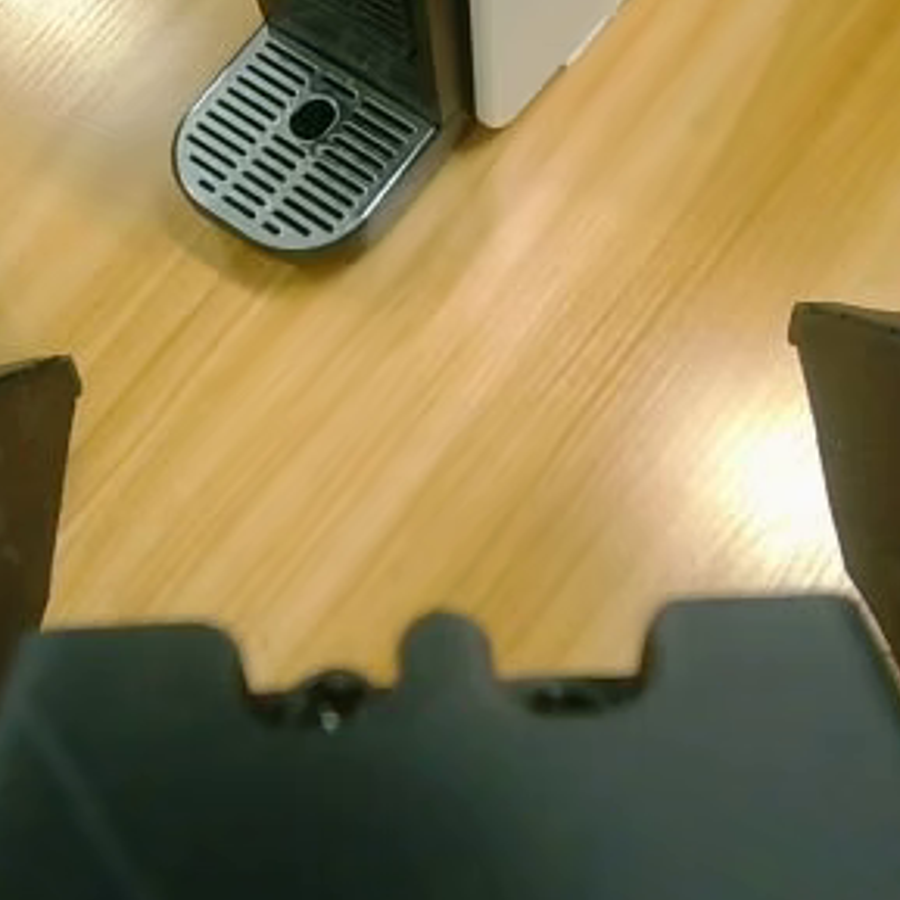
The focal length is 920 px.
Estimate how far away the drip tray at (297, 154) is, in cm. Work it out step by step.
Actual span ~ 7.3 cm
Opposite edges: (249, 239), (346, 76)
Span in pixels = sqrt((346 - 249)**2 + (239 - 76)**2) = 190 px
Distance from the camera = focal length * actual span / span in pixels = 920 * 7.3 / 190 = 35.3 cm
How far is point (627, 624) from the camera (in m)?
0.307
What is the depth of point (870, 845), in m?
0.045
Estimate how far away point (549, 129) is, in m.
0.362
